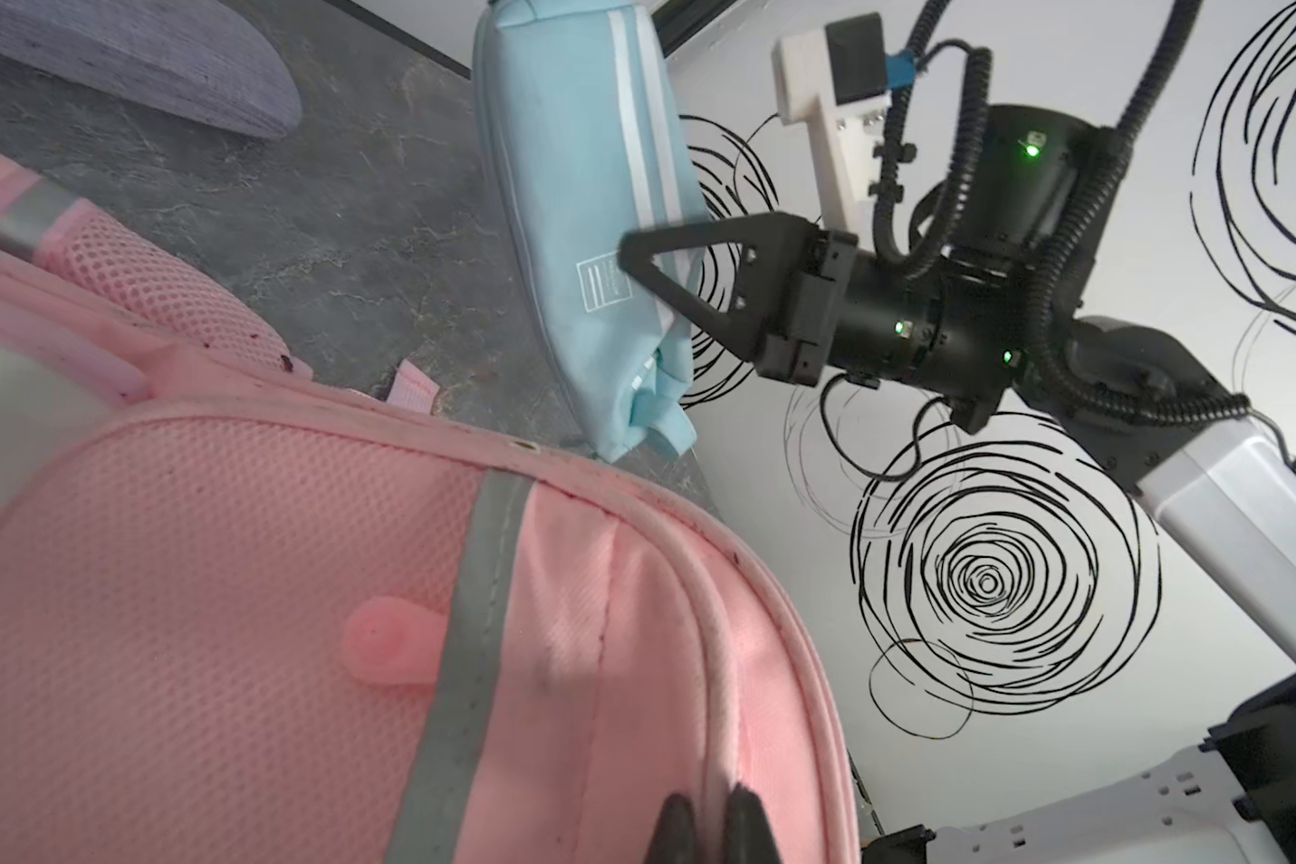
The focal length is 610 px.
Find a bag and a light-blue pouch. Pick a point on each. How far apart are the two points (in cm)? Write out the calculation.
Bag: at (136, 573), depth ≈ 12.7 cm
Light-blue pouch: at (589, 166), depth ≈ 27.4 cm
Gap in the image plane ≈ 16.3 cm
Depth gap = 27.4 - 12.7 = 14.7 cm
Total distance = √(gap in the image plane² + depth gap²) = √(16.3² + 14.7²) = 21.9 cm
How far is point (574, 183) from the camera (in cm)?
27.4
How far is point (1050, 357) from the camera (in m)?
0.277
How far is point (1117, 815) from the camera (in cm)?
36.5
